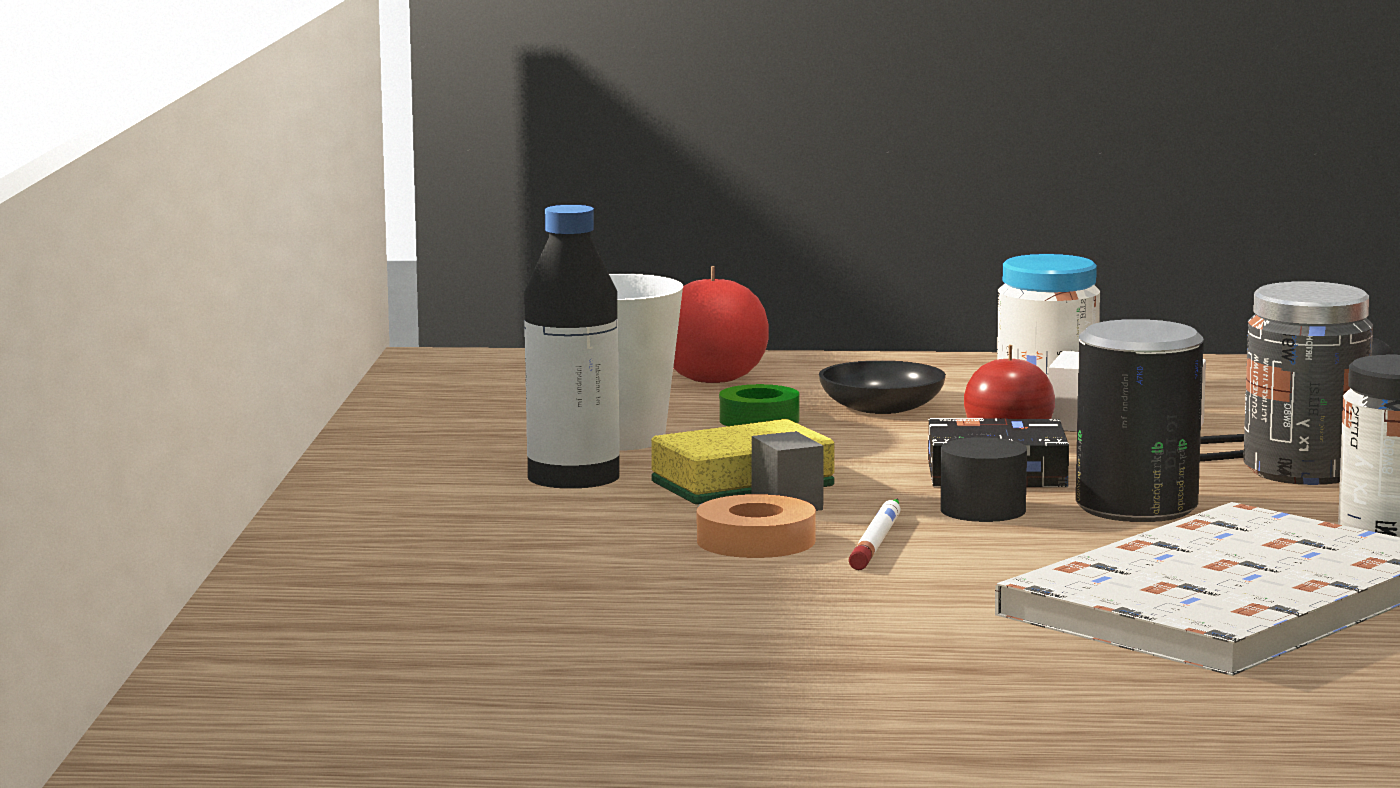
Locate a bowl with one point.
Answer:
(882, 385)

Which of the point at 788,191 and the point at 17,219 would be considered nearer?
the point at 17,219

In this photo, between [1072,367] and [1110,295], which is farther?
[1110,295]

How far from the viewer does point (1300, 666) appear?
1.591 meters

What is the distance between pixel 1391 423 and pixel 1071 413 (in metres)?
0.335

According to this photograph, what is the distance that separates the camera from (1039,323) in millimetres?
2113

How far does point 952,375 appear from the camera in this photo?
2239mm

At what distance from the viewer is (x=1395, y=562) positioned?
170.7cm

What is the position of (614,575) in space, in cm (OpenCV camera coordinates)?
(-4.8, 10.3, 175.7)

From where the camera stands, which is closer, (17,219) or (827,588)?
(17,219)

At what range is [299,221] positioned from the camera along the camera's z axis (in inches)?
79.17

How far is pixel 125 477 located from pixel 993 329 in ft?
3.745

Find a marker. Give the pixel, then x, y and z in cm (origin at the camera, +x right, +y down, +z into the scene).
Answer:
(874, 535), at (10.1, 8.2, 179.5)

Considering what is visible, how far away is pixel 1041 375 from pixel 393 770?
0.710m

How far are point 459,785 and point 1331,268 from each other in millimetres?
1313

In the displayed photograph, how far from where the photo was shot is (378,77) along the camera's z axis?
2.297 metres

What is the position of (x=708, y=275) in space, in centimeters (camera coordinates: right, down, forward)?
(0.7, -9.9, 258.6)

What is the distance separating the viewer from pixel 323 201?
6.860 feet

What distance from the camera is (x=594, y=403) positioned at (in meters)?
1.932
